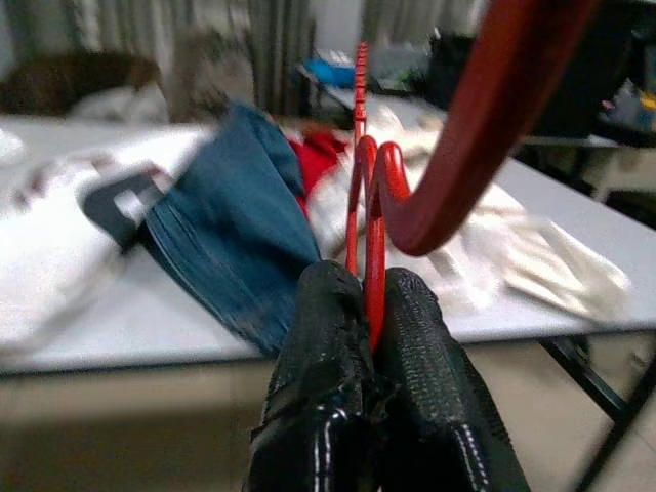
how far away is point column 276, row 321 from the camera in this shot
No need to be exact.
311 millimetres
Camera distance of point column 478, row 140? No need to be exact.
44 millimetres
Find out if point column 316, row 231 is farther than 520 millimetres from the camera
nope
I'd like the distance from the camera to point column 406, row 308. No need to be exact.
72 millimetres
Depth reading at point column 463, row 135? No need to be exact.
45 millimetres
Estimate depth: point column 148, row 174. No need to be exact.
402 millimetres
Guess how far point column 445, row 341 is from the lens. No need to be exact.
67 millimetres
